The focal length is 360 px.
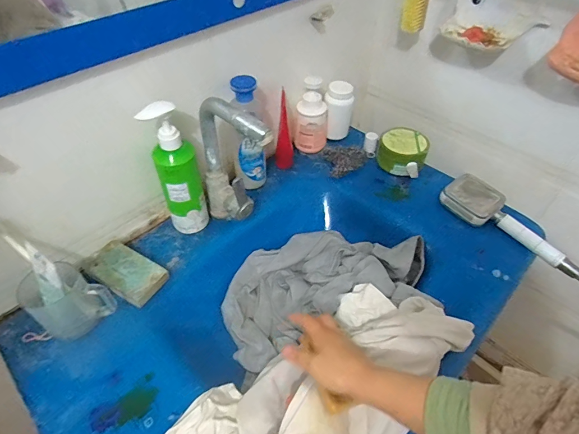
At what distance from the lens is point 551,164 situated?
2.235 feet

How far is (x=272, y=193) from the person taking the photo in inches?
29.42

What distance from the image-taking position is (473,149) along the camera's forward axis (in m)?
0.79

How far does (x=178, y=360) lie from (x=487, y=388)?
40.3cm

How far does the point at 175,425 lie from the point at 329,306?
28.6 cm

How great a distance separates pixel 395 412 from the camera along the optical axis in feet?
1.26

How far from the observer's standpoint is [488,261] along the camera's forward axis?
0.62m

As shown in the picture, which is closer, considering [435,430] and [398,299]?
[435,430]

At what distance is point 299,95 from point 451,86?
31.1cm

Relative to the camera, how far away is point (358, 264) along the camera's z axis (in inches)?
25.78

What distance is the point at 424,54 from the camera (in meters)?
0.76

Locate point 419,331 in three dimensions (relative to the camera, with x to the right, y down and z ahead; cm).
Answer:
(17.1, 15.1, 47.9)

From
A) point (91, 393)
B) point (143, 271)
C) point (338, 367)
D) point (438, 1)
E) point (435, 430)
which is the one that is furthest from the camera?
point (438, 1)

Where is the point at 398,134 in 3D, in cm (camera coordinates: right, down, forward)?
(22.9, -17.4, 76.4)

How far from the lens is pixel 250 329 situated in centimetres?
61.2

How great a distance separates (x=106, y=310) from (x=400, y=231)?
1.692 ft

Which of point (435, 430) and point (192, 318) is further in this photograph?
point (192, 318)

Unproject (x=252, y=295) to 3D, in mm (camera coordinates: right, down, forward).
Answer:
(-66, 142, 656)

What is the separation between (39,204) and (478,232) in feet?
2.31

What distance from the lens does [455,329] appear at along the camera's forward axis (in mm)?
488

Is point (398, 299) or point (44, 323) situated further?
point (398, 299)

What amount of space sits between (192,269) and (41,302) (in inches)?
8.57

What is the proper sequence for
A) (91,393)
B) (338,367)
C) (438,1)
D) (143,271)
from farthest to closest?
(438,1) > (143,271) > (91,393) > (338,367)
